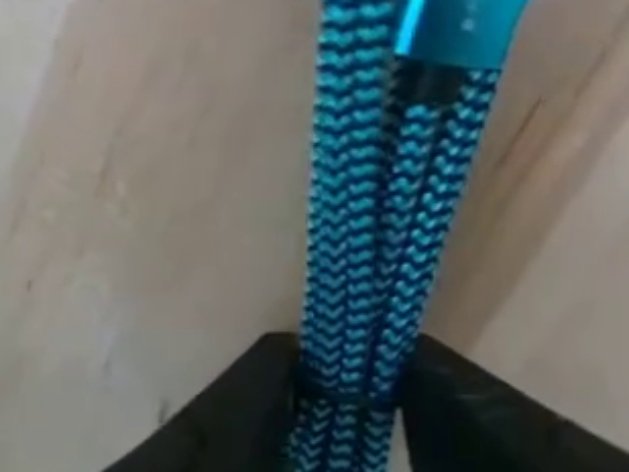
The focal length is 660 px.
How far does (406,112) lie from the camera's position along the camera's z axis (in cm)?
8.2

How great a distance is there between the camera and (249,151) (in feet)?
0.300

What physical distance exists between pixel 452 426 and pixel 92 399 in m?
0.057

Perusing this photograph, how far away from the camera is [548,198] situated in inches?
3.96

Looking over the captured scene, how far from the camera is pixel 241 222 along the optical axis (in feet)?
0.313

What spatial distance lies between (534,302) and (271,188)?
1.85 inches

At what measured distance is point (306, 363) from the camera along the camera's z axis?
0.094m

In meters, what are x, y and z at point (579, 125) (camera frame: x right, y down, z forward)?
(0.038, -0.016, 0.096)

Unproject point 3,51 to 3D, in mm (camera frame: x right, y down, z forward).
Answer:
(-40, -23, 82)

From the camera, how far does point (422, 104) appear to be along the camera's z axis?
0.267 feet

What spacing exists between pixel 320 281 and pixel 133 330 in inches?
1.25

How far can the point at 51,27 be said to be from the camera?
0.082 metres

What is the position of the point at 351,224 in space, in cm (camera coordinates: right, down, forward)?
(0.5, -0.1, 8.5)

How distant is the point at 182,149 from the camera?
0.090m

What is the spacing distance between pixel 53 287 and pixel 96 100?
0.095ft

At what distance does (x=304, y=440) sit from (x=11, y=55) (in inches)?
2.61

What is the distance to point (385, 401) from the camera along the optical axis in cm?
9.5
